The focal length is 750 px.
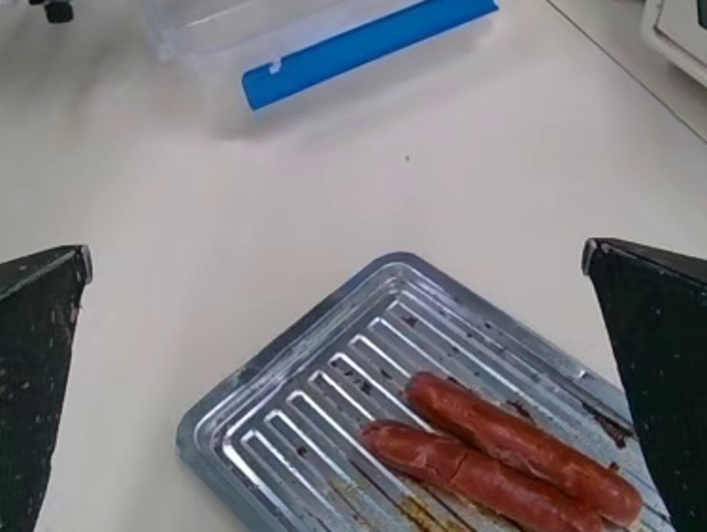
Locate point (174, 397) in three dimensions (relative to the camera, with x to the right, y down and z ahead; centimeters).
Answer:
(-7.8, 5.6, 32.3)

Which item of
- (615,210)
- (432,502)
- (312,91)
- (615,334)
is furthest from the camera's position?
(312,91)

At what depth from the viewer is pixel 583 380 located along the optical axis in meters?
0.311

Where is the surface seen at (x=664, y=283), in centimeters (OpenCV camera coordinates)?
(3.5, 0.2, 8.5)

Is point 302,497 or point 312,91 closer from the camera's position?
point 302,497

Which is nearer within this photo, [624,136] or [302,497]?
[302,497]

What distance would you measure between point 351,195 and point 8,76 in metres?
0.254

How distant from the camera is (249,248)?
36.8 cm

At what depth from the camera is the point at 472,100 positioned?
0.421 meters

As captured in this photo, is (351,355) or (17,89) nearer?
(351,355)

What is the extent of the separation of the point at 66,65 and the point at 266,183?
180mm

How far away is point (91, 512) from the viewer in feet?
0.970

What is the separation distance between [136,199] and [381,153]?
0.439ft

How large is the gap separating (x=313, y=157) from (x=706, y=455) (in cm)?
33.9

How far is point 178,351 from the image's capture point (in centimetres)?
33.6

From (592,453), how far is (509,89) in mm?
215

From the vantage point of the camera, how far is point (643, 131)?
0.395 m

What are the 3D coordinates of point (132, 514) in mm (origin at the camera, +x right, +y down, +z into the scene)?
(-87, 97, 295)

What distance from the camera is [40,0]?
1.254 ft

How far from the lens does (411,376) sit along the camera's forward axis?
0.306 metres

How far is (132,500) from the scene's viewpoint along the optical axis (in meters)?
0.298

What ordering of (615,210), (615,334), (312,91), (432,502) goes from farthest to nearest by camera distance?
(312,91), (615,210), (432,502), (615,334)

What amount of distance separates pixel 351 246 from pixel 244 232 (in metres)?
0.055
